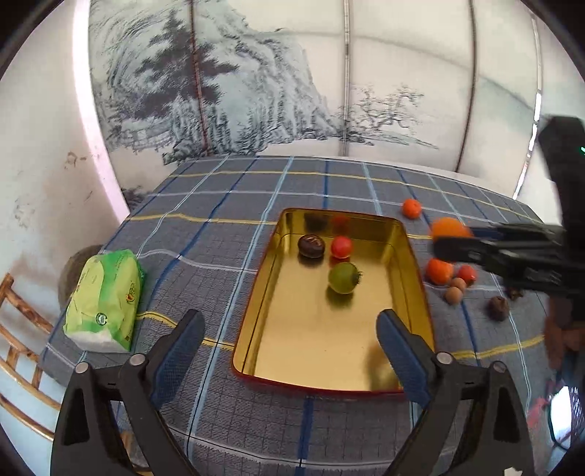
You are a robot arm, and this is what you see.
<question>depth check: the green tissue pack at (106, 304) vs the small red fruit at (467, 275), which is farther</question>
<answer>small red fruit</answer>
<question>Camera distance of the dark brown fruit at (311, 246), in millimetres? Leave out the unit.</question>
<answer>301</answer>
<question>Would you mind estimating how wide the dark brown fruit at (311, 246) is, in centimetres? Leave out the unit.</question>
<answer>3.7</answer>
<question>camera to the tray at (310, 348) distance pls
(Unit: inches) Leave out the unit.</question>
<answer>8.5</answer>
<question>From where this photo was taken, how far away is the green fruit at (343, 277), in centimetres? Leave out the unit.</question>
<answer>24.7</answer>
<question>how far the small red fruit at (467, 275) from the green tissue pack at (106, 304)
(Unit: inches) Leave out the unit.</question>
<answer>18.4</answer>
